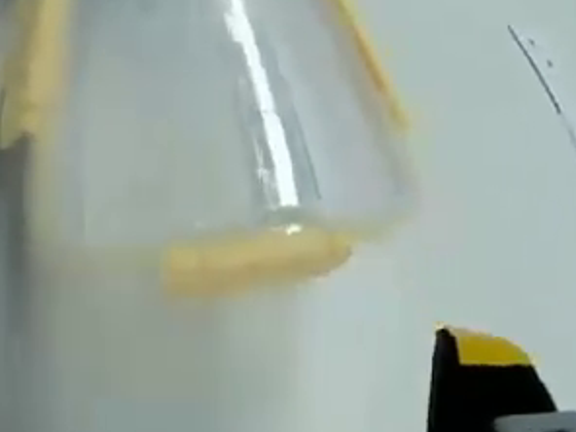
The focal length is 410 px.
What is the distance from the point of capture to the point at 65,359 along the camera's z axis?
155 mm

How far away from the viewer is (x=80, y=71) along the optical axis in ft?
0.693

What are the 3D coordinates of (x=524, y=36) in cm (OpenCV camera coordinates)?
(29.5, -19.1, 39.7)

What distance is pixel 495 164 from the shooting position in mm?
284

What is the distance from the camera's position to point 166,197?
0.652 ft

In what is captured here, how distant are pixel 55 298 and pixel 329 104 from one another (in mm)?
195

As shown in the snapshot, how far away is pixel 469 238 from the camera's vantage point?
0.249 meters

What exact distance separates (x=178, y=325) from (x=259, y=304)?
4.0cm

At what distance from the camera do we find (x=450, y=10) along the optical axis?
1.180 ft

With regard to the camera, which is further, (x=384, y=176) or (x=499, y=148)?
(x=499, y=148)

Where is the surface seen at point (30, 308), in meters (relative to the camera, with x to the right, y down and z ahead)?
(-0.113, 0.047, 0.157)

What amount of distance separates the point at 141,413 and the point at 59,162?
0.132m

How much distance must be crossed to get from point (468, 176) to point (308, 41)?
0.147 metres

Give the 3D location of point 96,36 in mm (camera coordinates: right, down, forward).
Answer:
(-120, -115, 224)

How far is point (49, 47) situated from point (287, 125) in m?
0.144

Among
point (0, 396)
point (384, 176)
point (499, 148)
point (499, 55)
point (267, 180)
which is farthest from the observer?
point (499, 55)

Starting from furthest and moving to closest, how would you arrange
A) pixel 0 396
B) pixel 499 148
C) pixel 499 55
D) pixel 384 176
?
pixel 499 55 → pixel 499 148 → pixel 384 176 → pixel 0 396

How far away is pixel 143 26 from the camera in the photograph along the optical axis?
0.780ft

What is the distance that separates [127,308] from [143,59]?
15.1cm

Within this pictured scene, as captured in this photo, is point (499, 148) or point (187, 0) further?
point (499, 148)

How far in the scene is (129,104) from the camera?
0.212 m

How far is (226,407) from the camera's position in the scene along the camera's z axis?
0.171m

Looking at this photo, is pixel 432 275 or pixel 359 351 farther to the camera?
pixel 432 275
